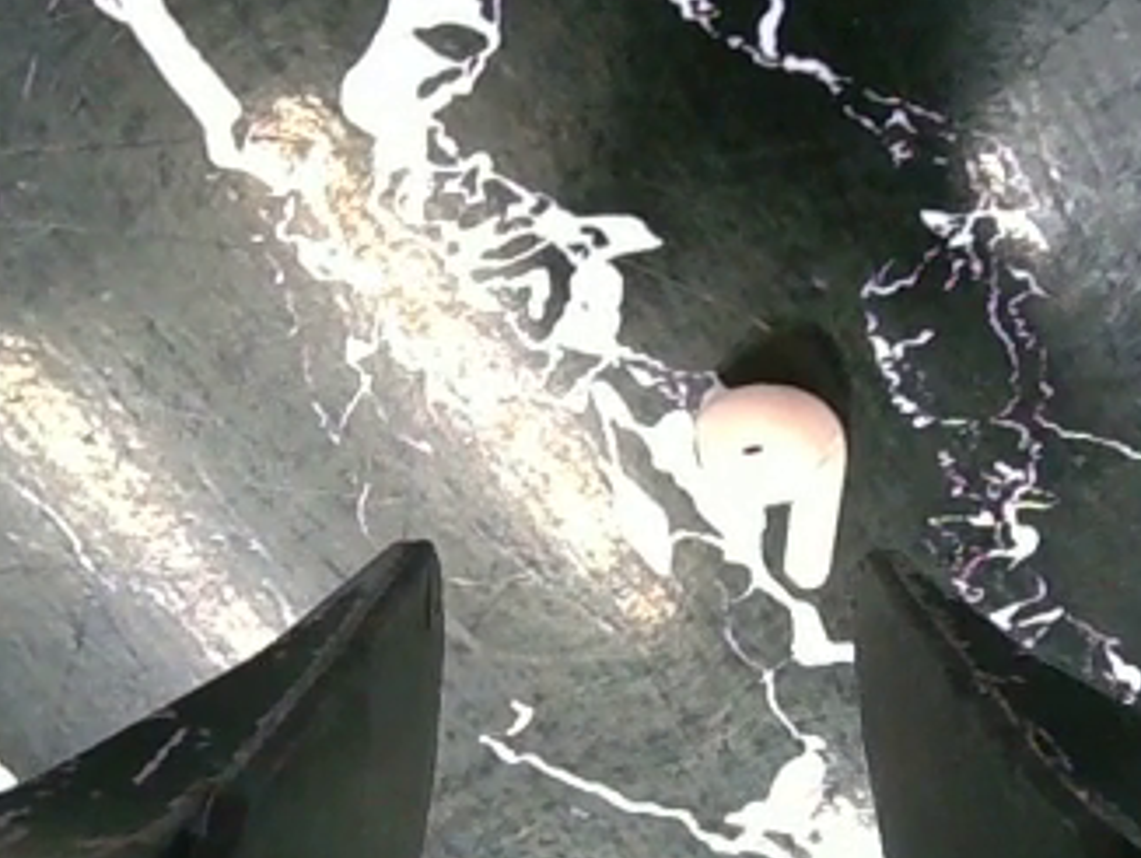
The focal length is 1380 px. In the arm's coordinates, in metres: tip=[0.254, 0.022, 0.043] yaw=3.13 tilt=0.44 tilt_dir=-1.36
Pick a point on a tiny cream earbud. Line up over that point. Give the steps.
Tiny cream earbud: pixel (768, 439)
Spot straight below the gripper: (669, 430)
Gap right in the image ≈ 0.014 m
Gap up in the image ≈ 0.005 m
Image right, in the arm's axes = (cos(yaw), sin(yaw)) = (cos(3.13), sin(3.13)) = (-1.000, 0.012)
Image up, in the arm's axes = (-sin(yaw), cos(yaw)) = (-0.012, -1.000)
Move = gap right · image right + gap up · image up = 0.014 · (-1.000, 0.012) + 0.005 · (-0.012, -1.000) = (-0.014, -0.005) m
New position = tip + move = (0.254, 0.022) + (-0.014, -0.005) = (0.240, 0.017) m
Length of the move = √((-0.014)² + (-0.005)²) = 0.015 m
Lined up before the move (within 0.02 m)? 0.015 < 0.02, so yes
